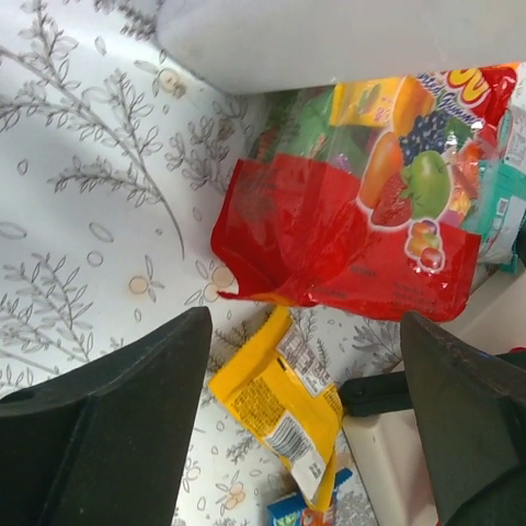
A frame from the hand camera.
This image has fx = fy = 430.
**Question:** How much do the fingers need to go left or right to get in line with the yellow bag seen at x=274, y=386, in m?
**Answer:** 0.017 left

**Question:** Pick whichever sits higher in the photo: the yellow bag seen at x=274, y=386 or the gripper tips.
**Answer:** the gripper tips

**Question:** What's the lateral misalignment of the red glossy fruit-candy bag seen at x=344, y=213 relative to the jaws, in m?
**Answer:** 0.016 right

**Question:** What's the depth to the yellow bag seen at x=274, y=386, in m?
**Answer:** 0.233

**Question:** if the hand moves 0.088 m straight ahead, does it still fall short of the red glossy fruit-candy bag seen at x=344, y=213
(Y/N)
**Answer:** N

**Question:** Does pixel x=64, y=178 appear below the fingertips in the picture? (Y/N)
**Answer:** N

